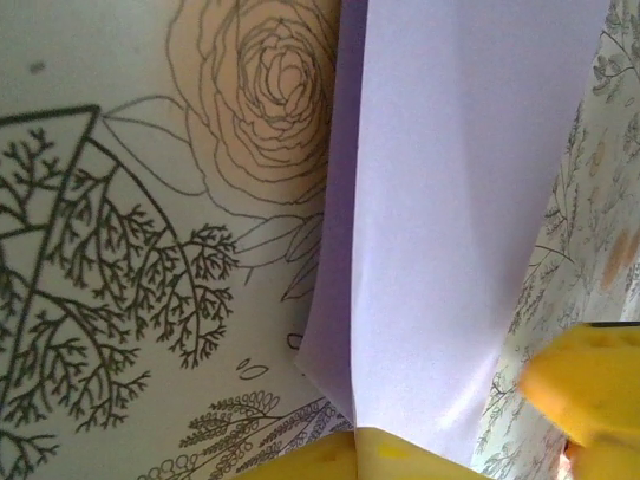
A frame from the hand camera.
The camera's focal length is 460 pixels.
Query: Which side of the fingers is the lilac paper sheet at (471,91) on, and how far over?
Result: Maybe 2.6 cm right.
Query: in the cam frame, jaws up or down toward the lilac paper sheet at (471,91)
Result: Up, as the camera sees it.
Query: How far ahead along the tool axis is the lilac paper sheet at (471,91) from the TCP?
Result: 4.4 cm along the approach axis.
